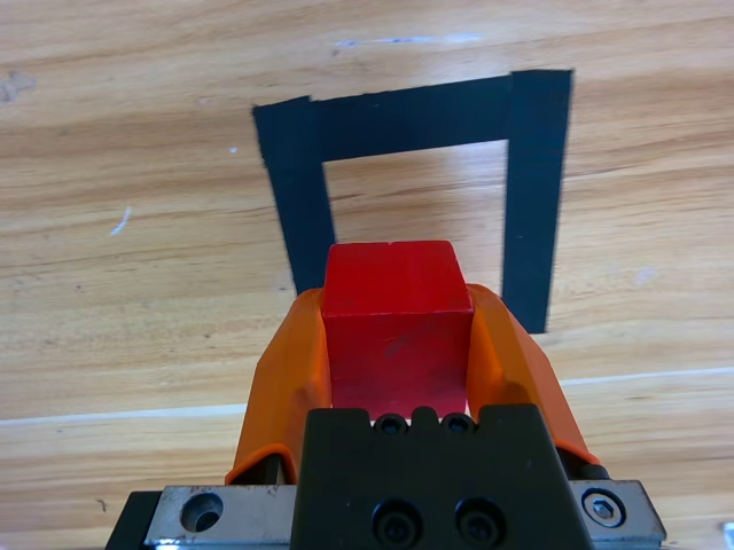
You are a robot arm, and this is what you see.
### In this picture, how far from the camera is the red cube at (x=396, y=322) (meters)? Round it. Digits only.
0.12

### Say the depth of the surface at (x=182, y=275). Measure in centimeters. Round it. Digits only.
18

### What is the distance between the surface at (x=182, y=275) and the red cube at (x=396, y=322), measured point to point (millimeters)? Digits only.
103

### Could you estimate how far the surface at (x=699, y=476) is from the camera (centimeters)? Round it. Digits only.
23

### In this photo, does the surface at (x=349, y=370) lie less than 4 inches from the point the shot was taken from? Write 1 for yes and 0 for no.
0

